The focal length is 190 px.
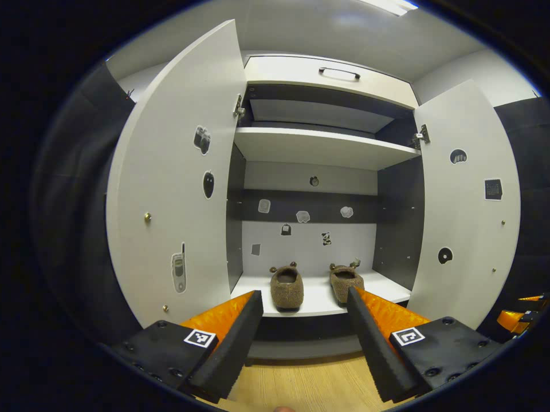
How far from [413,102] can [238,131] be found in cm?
53.7

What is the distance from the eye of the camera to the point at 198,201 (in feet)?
0.80

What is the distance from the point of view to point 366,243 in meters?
0.70

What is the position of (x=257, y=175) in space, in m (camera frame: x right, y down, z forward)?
(-0.069, -0.132, 0.690)

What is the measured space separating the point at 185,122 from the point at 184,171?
0.07 meters

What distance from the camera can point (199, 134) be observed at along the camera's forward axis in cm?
21.8

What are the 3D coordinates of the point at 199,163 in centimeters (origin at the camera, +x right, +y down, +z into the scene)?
(-10.7, -6.6, 23.4)

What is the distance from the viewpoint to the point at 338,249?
0.70 meters

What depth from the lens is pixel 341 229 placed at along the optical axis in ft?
2.29

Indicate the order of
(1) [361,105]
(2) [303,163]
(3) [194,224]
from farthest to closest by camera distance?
(2) [303,163] > (1) [361,105] > (3) [194,224]

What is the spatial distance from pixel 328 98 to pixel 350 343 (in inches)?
34.90

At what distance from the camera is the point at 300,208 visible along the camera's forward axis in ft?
2.28

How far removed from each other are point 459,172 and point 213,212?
0.50 m

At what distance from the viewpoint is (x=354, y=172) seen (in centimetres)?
70.6

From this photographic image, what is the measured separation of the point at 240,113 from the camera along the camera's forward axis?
37.3cm

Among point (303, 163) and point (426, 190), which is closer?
point (426, 190)

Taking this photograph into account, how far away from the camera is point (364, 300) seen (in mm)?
108

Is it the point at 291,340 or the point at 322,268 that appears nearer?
the point at 291,340

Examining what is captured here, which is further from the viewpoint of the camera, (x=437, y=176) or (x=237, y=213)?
(x=237, y=213)

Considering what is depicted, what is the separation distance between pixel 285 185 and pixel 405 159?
17.70 inches

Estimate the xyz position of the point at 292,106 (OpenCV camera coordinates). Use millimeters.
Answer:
(44, -377, 525)

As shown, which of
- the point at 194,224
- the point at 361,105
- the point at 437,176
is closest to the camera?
the point at 194,224

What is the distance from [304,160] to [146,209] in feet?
1.91
